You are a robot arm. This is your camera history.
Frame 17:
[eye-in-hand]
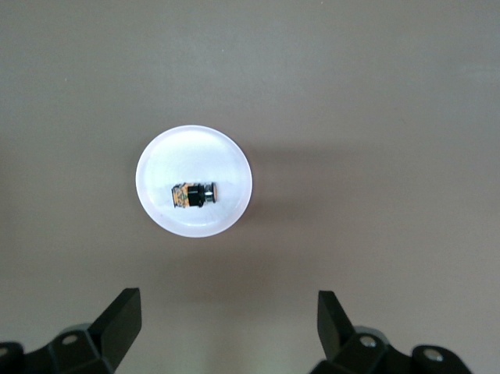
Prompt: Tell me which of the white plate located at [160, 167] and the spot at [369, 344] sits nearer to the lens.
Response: the spot at [369, 344]

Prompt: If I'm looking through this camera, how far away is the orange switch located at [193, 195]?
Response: around 47.5 cm

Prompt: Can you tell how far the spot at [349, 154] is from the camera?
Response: around 49.9 cm

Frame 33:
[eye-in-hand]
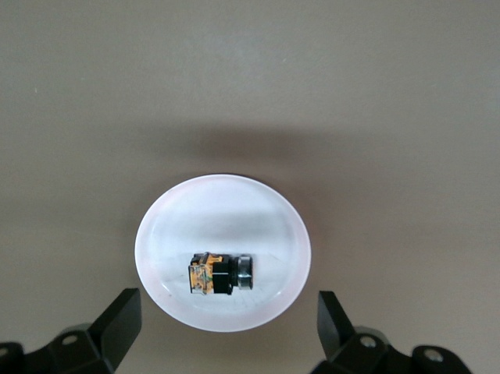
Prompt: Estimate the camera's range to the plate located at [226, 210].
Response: around 32.1 cm

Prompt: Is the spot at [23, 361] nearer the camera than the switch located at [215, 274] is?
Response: yes

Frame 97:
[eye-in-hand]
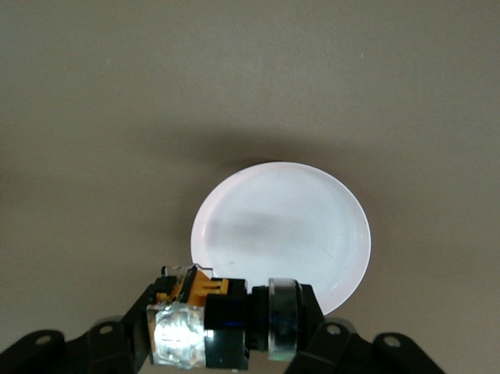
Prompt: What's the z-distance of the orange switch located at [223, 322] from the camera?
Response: around 12.5 cm

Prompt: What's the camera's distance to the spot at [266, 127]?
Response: around 30.1 cm

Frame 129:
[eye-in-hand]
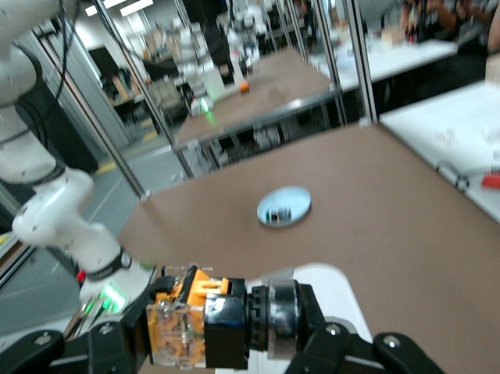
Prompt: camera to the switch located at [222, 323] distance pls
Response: around 12.3 cm

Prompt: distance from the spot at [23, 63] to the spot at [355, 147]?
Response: around 105.9 cm

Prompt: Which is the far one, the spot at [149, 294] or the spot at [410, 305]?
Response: the spot at [410, 305]

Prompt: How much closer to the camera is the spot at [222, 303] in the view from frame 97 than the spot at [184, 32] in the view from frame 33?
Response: 15.1 cm

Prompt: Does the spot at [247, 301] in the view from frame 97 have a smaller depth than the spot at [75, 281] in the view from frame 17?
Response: yes

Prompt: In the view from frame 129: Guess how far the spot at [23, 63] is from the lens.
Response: around 66.3 cm

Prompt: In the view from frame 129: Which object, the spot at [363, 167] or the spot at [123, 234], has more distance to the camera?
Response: the spot at [123, 234]

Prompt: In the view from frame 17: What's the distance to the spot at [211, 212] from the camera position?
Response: around 51.1 cm

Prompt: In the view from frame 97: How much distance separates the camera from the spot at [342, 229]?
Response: around 31.7 cm

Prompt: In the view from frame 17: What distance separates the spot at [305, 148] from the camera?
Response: around 49.5 cm

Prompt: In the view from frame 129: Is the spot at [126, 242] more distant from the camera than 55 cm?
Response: yes

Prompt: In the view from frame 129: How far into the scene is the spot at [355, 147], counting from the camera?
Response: around 118.5 cm

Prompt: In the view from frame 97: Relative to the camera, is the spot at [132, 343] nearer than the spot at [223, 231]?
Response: yes

